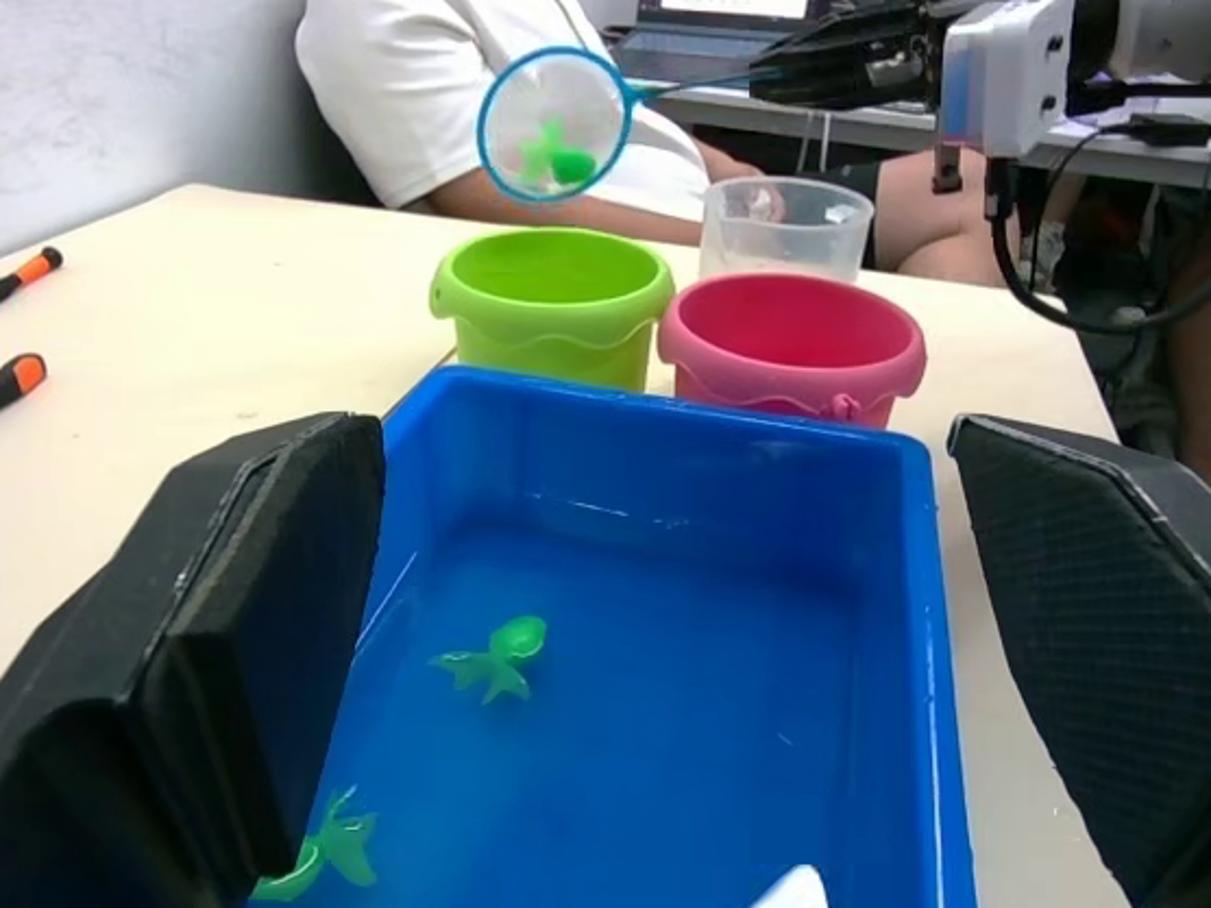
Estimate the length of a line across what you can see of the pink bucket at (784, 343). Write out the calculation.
Real span ~ 10.9 cm
Edges: (661, 327), (925, 362)
Span in pixels = sqrt((925 - 661)**2 + (362 - 327)**2) = 266 px
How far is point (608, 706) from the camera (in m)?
0.28
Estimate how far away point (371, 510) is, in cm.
9.3
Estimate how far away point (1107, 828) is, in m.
0.07
